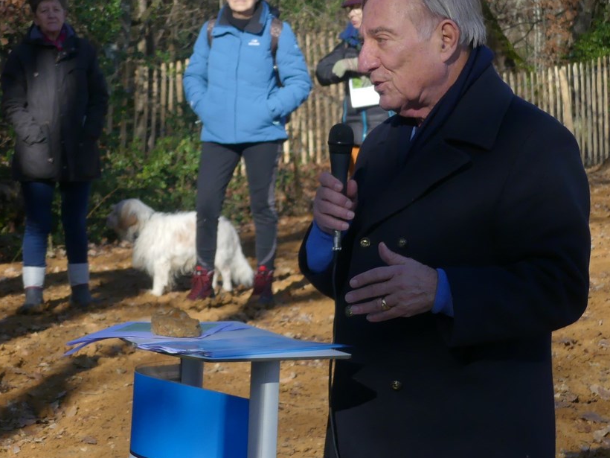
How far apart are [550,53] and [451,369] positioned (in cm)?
1787

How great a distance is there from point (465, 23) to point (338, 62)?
5.40 m

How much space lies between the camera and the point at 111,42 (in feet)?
44.2

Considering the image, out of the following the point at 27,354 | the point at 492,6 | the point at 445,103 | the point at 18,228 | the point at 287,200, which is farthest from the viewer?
the point at 492,6

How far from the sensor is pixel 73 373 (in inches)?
299

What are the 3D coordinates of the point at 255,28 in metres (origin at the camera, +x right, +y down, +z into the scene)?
(-0.34, -1.36, 7.96)

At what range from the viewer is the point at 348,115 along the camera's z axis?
8.43 metres

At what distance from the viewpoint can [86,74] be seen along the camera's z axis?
27.2 ft

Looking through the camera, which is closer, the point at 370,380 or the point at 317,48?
the point at 370,380

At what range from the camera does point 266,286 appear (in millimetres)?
8685

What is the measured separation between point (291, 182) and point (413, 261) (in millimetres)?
12587

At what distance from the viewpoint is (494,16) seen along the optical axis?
1857 cm

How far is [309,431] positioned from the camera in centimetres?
630

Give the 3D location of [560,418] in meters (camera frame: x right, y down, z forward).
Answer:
(1.35, 1.00, 6.39)

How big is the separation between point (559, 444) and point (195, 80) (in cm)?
353

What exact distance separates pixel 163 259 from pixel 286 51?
2088mm

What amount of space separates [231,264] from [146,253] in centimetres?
71

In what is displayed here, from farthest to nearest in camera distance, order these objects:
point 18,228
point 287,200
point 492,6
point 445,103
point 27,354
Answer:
point 492,6, point 287,200, point 18,228, point 27,354, point 445,103

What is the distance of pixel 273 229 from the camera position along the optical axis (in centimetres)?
834

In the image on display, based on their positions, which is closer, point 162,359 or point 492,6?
point 162,359

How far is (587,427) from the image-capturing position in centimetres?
632

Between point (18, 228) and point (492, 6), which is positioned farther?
point (492, 6)

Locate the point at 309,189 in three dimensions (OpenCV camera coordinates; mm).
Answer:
(61, -510, 15225)
